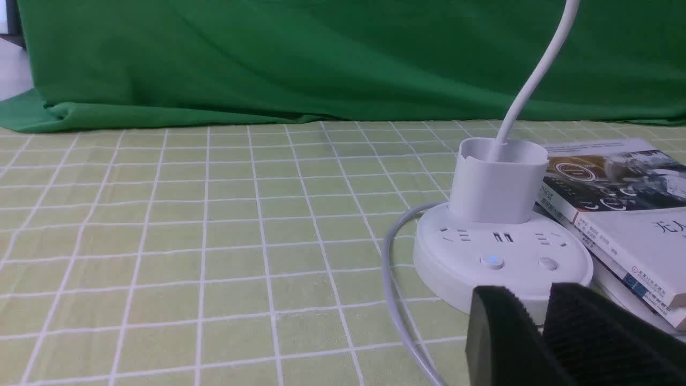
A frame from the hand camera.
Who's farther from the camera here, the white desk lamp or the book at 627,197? book
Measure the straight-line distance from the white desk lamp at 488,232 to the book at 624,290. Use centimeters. 10.8
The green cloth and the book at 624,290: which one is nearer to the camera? book
